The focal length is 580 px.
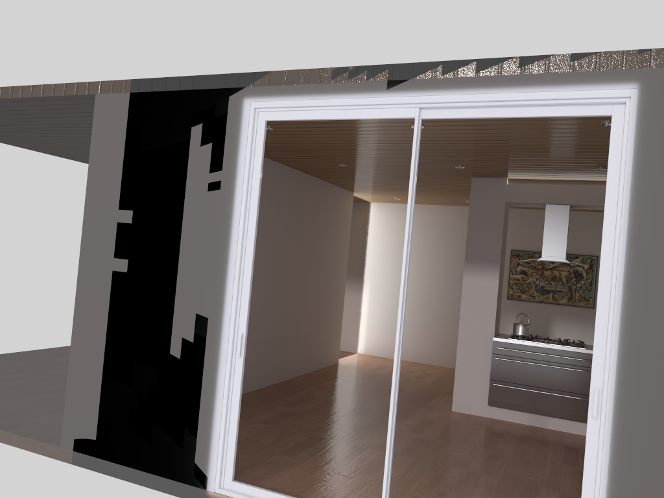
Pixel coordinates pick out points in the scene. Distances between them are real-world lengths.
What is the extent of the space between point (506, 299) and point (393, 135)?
5.24m

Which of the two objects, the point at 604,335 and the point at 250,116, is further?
the point at 250,116

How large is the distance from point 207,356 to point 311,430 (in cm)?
190

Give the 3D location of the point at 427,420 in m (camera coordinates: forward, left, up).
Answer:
(6.08, -1.01, -1.81)

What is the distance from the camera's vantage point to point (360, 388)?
7339 millimetres

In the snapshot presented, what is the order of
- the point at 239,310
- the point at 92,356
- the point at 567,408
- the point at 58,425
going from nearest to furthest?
1. the point at 239,310
2. the point at 92,356
3. the point at 58,425
4. the point at 567,408

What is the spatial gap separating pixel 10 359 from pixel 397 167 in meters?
5.35

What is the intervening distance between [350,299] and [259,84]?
6.86 meters

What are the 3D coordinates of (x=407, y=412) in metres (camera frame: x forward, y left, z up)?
(6.36, -0.84, -1.80)

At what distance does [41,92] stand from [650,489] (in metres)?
4.95

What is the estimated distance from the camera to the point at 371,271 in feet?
33.4

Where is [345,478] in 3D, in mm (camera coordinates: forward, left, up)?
(4235, -103, -1693)

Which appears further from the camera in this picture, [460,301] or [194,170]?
[460,301]

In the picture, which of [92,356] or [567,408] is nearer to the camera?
[92,356]

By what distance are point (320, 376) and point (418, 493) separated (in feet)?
12.7

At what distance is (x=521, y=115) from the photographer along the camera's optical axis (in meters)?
3.19

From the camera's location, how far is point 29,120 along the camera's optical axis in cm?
565

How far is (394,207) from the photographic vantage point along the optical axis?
10.1m

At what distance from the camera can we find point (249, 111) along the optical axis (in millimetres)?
3846

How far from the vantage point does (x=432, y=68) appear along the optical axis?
3.35m

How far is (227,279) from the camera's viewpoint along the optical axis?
3.84m

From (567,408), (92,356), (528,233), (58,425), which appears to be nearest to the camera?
(92,356)

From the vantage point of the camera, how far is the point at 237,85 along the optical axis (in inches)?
153
